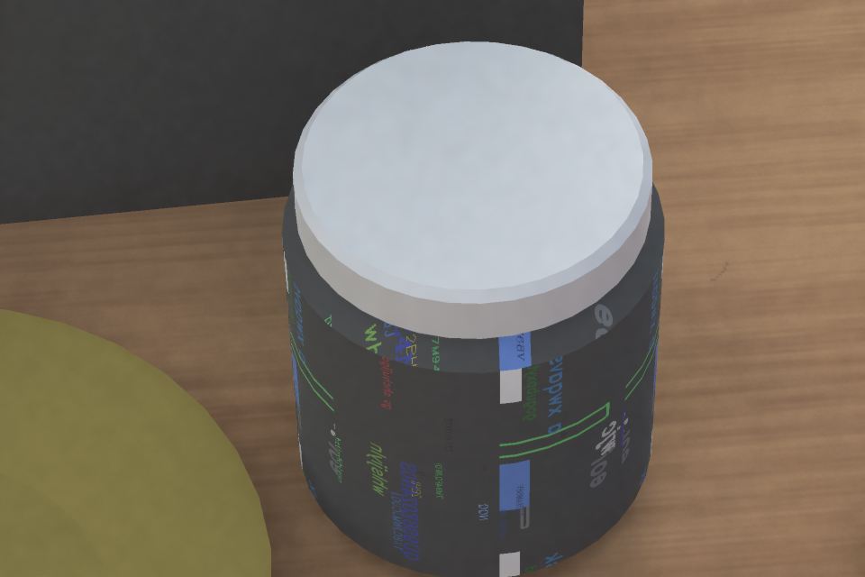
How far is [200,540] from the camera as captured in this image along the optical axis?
2.201 feet

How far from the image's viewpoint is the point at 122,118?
28.76 inches

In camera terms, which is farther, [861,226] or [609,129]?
[861,226]

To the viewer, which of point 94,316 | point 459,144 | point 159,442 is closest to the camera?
point 459,144

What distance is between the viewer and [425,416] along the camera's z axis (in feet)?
2.069

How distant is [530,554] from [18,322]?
136 millimetres

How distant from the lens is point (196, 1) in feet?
2.311

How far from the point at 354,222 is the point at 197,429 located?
0.297 feet

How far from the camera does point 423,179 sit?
626mm

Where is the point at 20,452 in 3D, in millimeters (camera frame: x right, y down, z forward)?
(-96, 38, 697)

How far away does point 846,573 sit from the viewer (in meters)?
0.679

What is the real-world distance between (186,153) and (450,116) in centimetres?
12.3

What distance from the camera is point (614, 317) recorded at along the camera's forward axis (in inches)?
24.62

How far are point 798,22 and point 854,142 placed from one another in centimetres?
4.5

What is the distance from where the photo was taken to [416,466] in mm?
644

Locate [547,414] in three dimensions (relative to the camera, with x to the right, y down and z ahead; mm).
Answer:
(24, 26, 632)

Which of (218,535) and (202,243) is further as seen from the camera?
(202,243)
